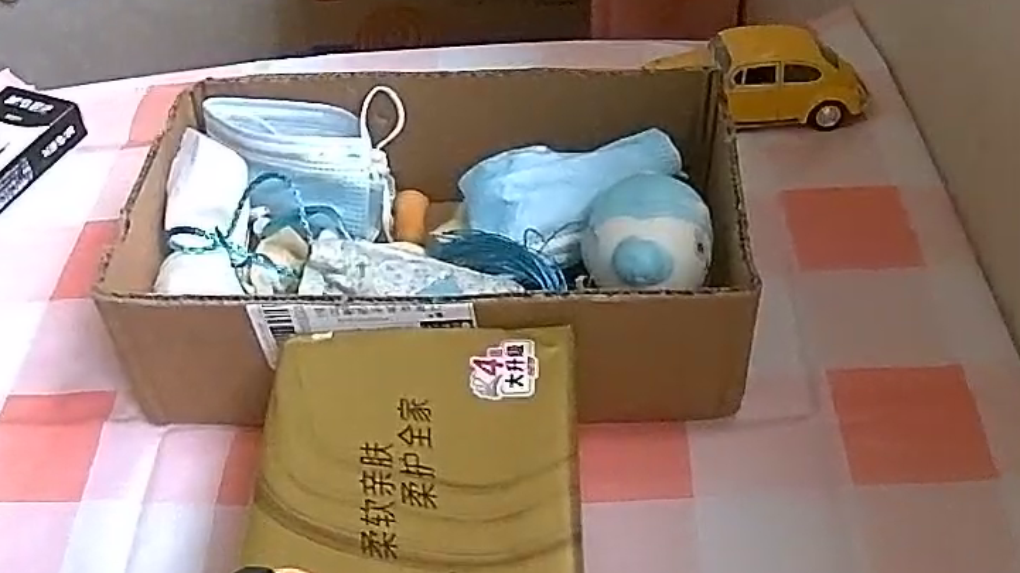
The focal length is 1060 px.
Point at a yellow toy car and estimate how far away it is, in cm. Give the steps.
Pixel: (794, 77)
Edges: (756, 125), (760, 26)
Size in the image = sqrt((760 - 756)^2 + (125 - 26)^2) = 99 px
True size: about 5.0 cm
Depth = focal length * true size / size in the image = 1060 * 5.0 / 99 = 53.5 cm
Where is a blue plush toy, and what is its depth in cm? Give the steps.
Pixel: (652, 242)
Edges: (582, 232), (710, 232)
Size in the image = 710 - 582 = 128 px
True size: about 4.4 cm
Depth = focal length * true size / size in the image = 1060 * 4.4 / 128 = 36.4 cm
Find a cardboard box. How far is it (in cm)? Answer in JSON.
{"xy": [650, 360], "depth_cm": 35.2}
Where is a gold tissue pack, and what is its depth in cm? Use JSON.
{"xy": [430, 545], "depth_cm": 26.9}
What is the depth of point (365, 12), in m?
1.106
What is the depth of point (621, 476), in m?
0.362
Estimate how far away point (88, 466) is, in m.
0.357
